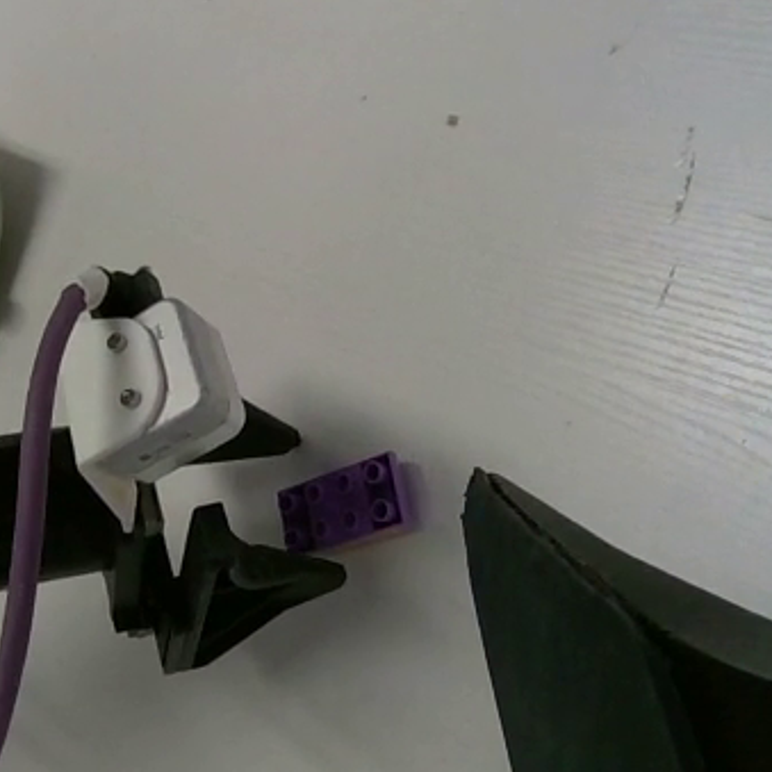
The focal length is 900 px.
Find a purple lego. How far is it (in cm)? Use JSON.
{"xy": [349, 506], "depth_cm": 38.2}
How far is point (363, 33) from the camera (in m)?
0.443
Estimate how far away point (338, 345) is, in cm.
42.2
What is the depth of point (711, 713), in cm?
7.0
